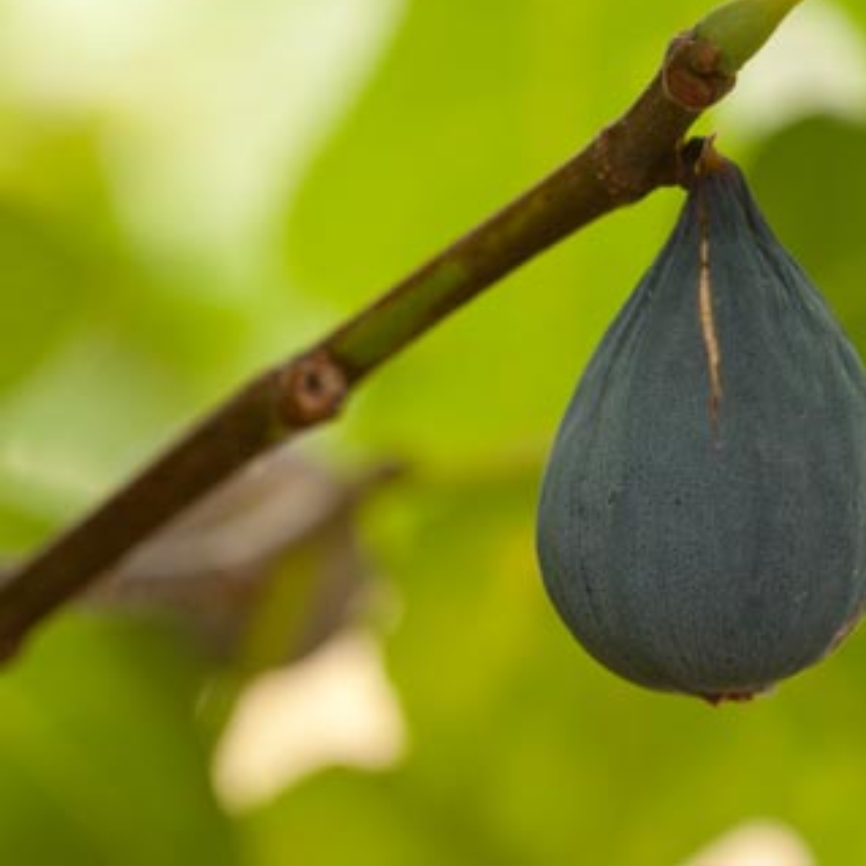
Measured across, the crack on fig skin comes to 2 millimetres.
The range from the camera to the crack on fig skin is 360 millimetres.
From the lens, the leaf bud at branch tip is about 334 millimetres away.
